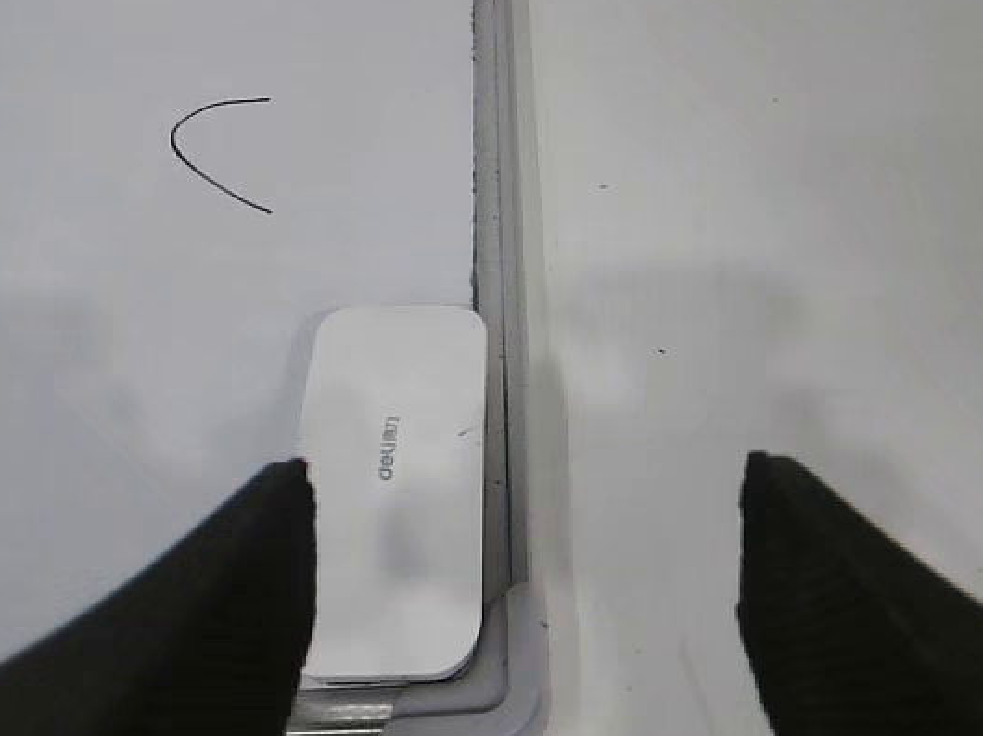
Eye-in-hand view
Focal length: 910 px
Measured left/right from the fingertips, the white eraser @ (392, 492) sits 0.04 m to the left.
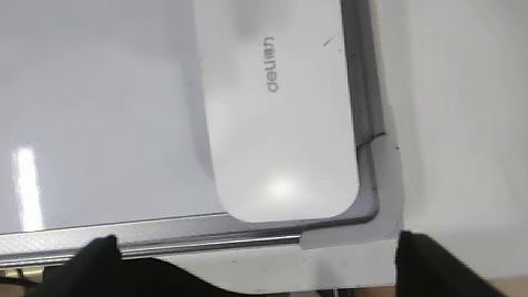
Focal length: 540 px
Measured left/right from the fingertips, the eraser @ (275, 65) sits 0.01 m to the right.
